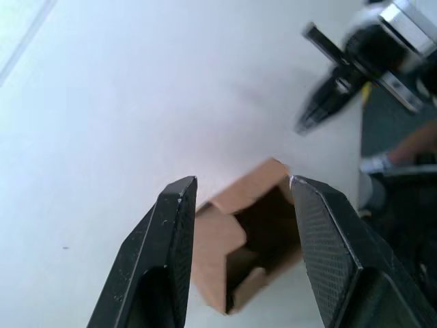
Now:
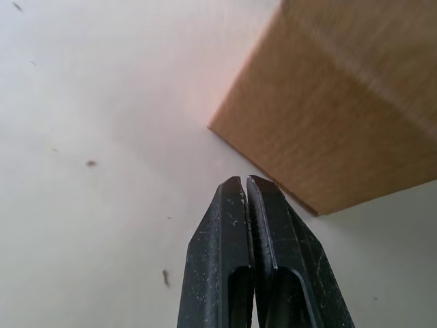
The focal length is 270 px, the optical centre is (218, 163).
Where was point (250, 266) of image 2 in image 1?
on the gripper
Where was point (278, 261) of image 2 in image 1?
on the gripper
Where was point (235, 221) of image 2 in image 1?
on the gripper
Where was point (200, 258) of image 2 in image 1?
on the gripper
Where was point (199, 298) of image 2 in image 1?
on the gripper
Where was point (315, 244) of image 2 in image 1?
on the gripper
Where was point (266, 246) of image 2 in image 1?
on the gripper
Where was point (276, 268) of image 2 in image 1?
on the gripper
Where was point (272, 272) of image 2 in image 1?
on the gripper
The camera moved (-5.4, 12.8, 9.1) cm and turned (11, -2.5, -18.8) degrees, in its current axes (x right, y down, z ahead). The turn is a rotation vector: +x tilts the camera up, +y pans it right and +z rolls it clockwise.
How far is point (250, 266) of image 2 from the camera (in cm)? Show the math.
Same point in image 1: it moves with the camera, so can't triangulate
Depth: about 5.9 cm
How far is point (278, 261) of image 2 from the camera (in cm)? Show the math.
Same point in image 1: it moves with the camera, so can't triangulate
Depth: about 5.8 cm
